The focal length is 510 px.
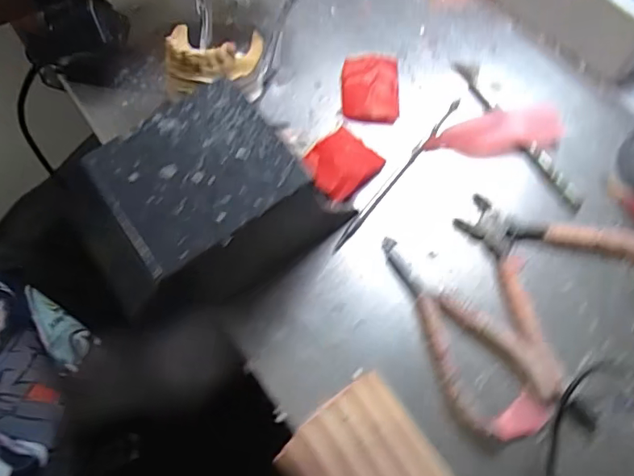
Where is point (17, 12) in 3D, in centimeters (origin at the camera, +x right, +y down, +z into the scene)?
(-23.4, -17.6, 39.8)

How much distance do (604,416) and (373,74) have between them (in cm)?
26.9

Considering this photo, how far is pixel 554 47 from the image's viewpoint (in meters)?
0.40

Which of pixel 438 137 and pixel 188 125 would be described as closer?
pixel 188 125

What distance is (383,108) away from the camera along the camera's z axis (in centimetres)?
36.4

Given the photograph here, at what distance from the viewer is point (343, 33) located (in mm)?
404

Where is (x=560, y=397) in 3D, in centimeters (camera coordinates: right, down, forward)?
(13.7, 9.0, 28.7)

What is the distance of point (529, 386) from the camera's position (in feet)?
0.96

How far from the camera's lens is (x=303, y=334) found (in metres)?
0.31

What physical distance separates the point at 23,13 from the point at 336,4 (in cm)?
24.6

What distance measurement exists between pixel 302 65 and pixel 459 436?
0.912 feet

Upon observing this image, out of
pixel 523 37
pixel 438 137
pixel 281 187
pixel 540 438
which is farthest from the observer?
pixel 523 37

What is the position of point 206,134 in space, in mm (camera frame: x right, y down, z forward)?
(-58, -54, 267)

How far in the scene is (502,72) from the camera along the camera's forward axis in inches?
15.23

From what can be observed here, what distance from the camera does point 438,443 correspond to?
0.928 feet

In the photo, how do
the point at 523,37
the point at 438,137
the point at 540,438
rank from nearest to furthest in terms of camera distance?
the point at 540,438
the point at 438,137
the point at 523,37

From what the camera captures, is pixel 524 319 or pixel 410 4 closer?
pixel 524 319

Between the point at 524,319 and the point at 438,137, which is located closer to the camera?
the point at 524,319

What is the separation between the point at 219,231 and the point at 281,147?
0.183ft

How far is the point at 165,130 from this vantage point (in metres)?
0.27

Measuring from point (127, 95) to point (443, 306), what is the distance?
0.27 m

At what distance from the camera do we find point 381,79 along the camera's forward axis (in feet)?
1.24

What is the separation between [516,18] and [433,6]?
6.6cm
